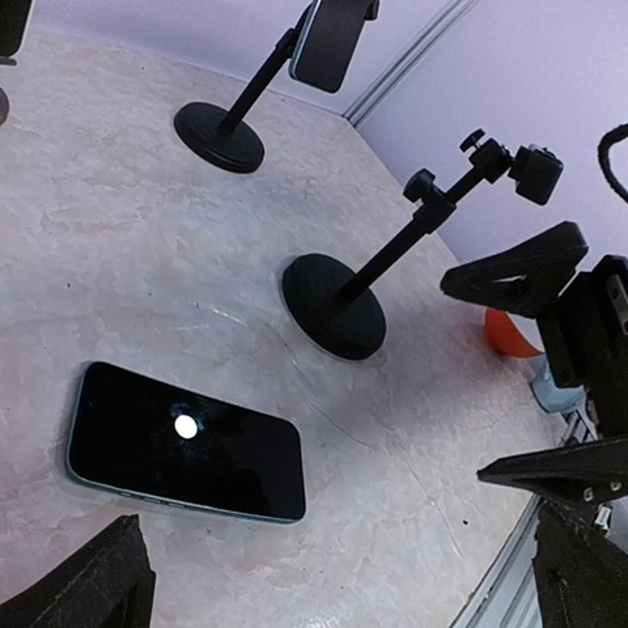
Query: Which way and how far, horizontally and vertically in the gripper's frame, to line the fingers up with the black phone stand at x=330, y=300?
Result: Left by 0.2 inches / down by 3.2 inches.
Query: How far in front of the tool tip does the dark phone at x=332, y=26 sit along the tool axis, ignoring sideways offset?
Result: Approximately 14.9 inches.
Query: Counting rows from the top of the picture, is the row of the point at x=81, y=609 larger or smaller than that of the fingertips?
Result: Larger.
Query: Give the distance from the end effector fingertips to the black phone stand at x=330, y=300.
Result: Approximately 12.7 inches.
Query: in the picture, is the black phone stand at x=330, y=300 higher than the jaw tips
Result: Yes.
